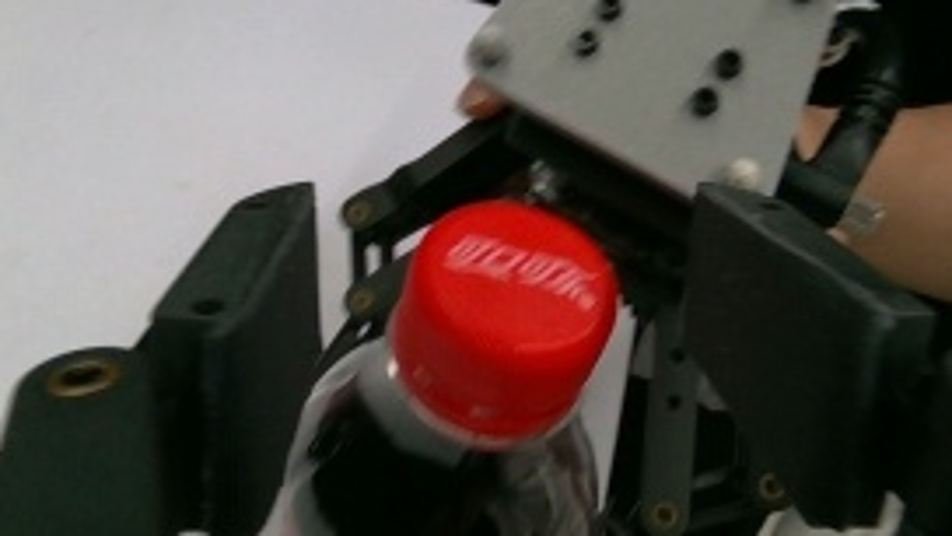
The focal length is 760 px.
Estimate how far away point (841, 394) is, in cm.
7.7
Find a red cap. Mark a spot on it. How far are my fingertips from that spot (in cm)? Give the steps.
Where the fingertips would meet: at (520, 285), depth ≈ 11.4 cm
Red cap: at (505, 317), depth ≈ 10.0 cm
Forward = object depth − fingertip depth = 10.0 − 11.4 = -1.4 cm
Right of the fingertips ≈ -0.3 cm
Down from the fingertips ≈ 0.3 cm
Straight-line distance = √(forward² + right² + down²) = √((-1.4)² + (-0.3)² + 0.3²) = 1.5 cm
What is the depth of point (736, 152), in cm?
13.2
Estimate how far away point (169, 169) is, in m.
0.369
